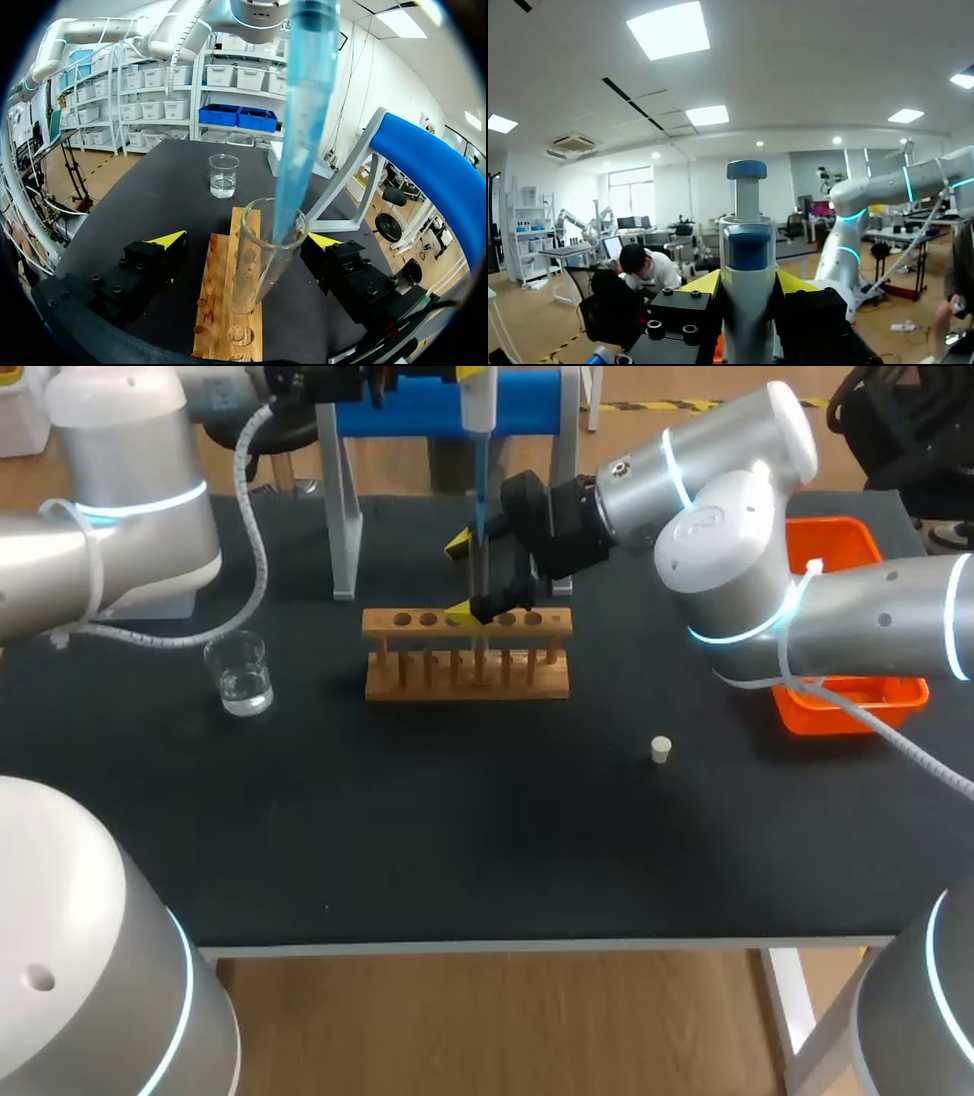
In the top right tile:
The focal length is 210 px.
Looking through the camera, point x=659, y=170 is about 5.52 metres away.
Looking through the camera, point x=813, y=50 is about 1.71 metres away.
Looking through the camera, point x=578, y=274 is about 0.96 metres away.
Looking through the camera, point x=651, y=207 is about 5.39 metres away.
